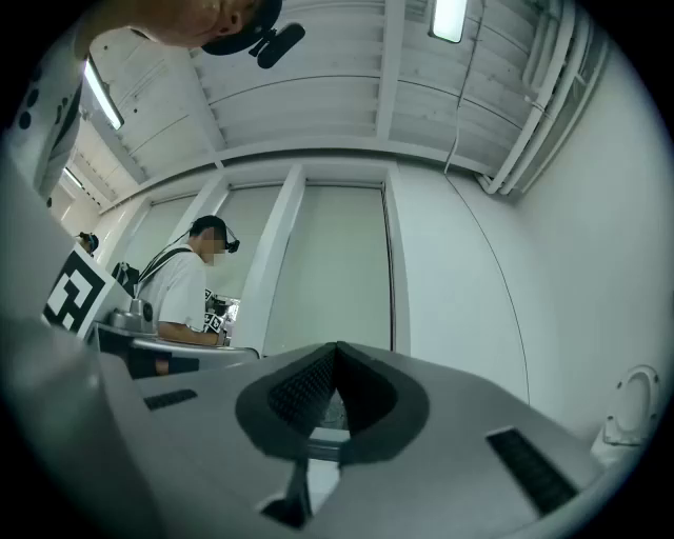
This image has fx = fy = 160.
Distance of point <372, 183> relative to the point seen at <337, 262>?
about 87.0 centimeters

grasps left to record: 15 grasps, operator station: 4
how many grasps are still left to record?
there are 15 grasps left to record.

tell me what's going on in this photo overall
it's a fisheye view from a grey gripper inside a white room with an exposed beam ceiling and tall pale panels along the wall. a person in a white t-shirt and dark cap stands on the left looking down, with a device strapped to their head. part of another person leans in at the top left, and there are black and white square markers on the left side.

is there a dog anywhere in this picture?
no, no dog in view

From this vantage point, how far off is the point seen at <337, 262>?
about 101.7 centimeters

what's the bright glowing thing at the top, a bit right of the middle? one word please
light

